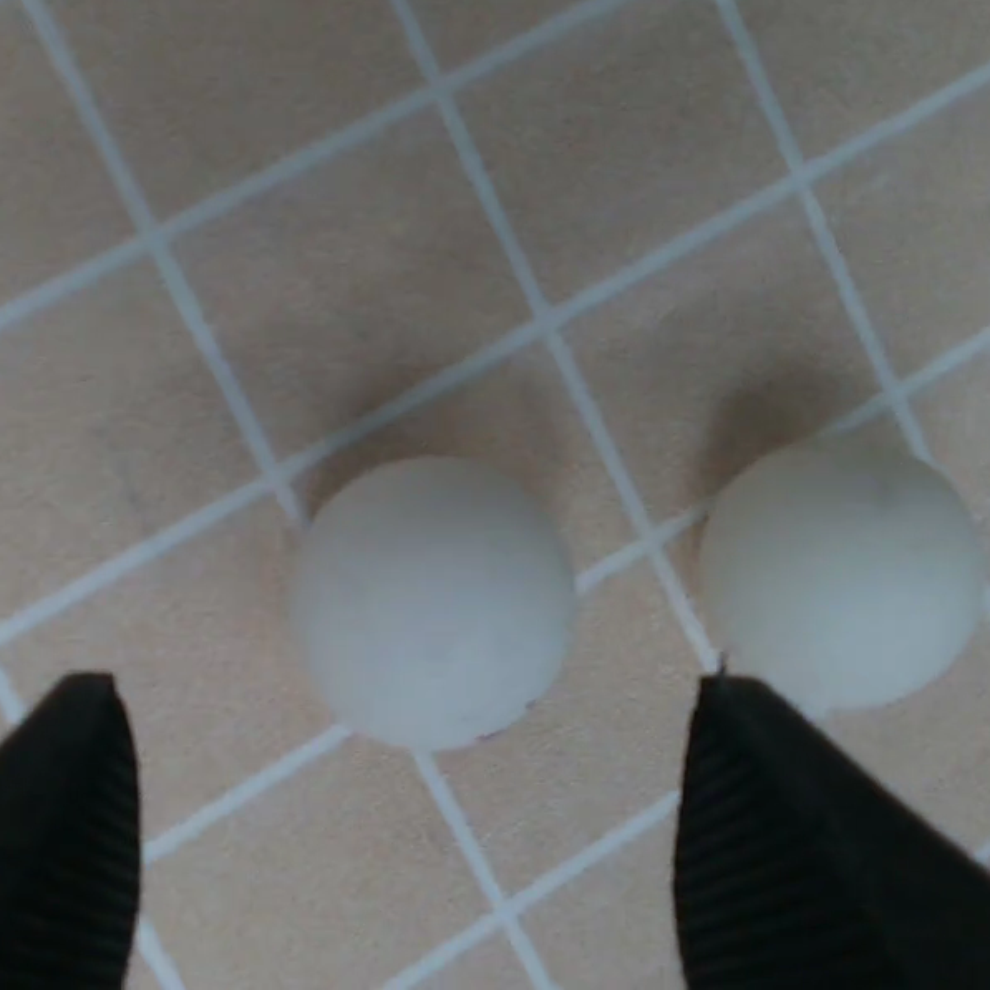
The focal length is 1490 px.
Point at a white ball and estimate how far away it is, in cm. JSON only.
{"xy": [433, 586], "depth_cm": 18.7}
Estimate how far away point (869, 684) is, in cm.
20.5
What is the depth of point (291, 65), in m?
0.215
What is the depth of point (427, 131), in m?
0.220
